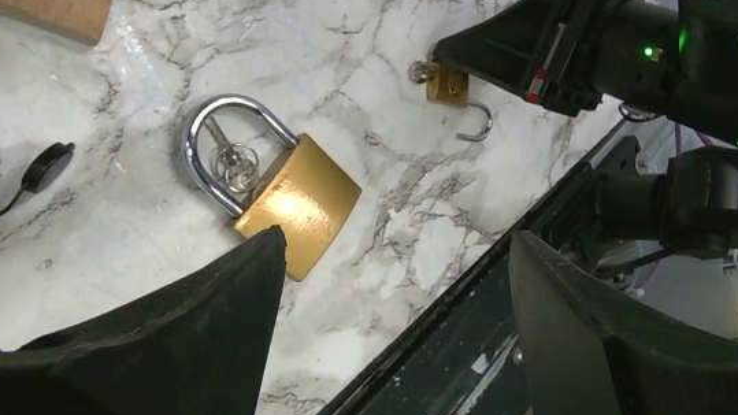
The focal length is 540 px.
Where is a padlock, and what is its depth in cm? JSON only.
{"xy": [304, 193], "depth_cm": 29.2}
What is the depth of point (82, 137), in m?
0.24
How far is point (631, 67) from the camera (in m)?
0.29
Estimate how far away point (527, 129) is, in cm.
46.3
